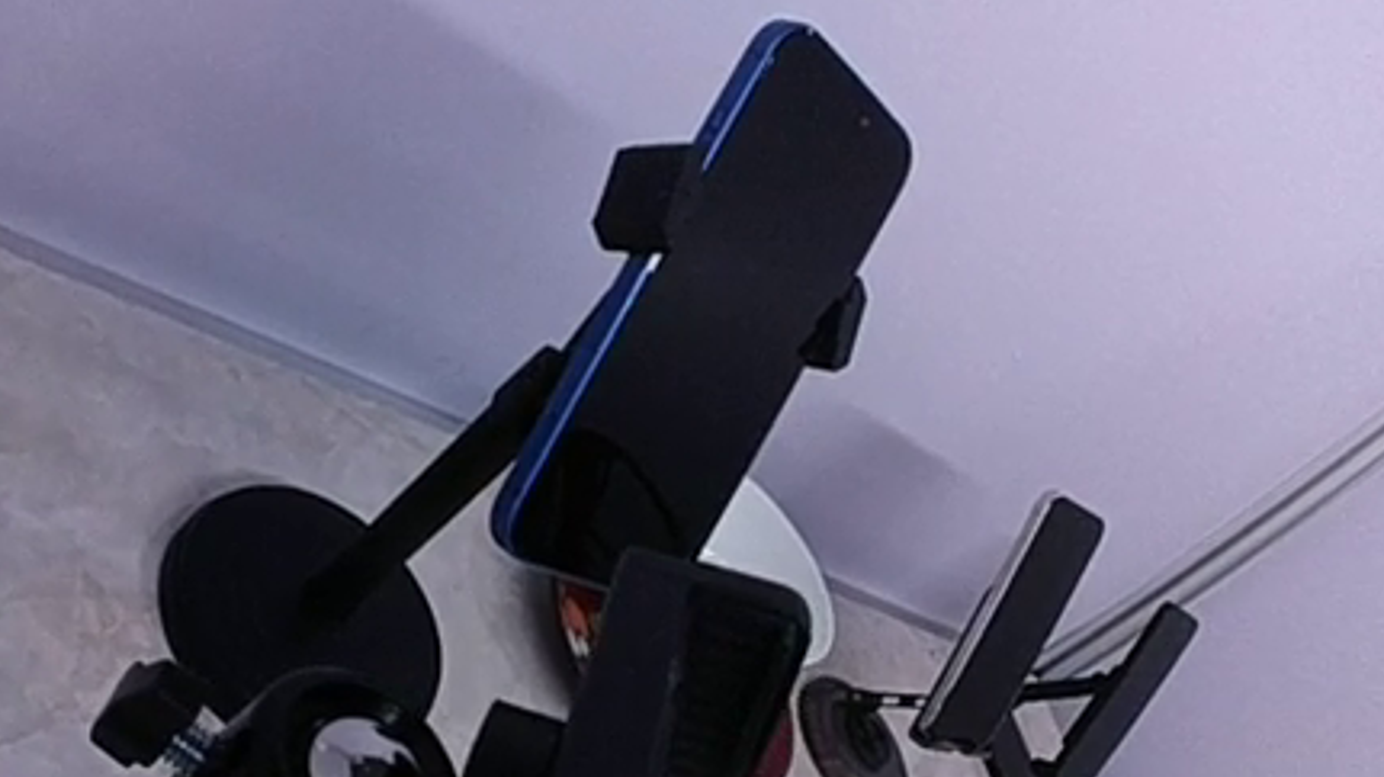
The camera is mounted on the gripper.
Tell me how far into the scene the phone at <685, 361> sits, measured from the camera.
About 27.2 cm.
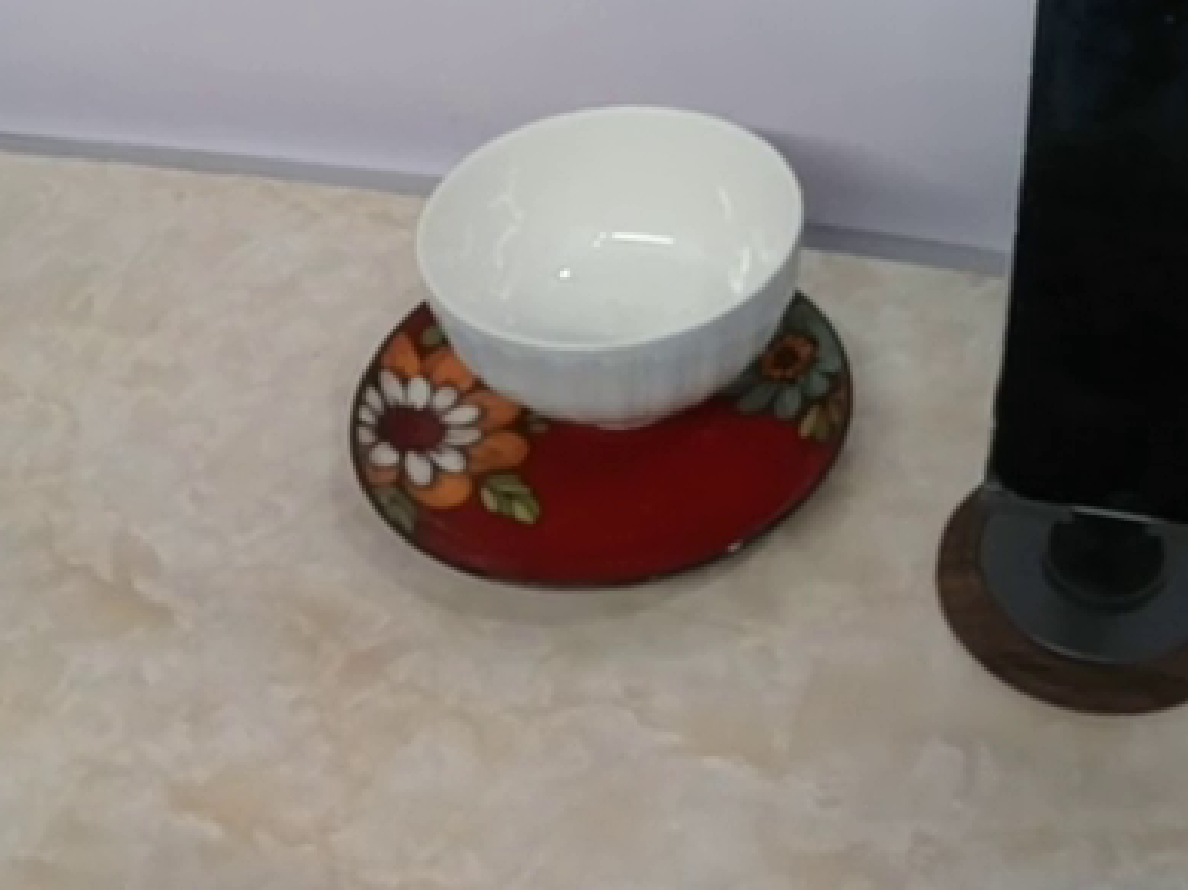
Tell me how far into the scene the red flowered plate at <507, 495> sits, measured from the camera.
About 48.6 cm.
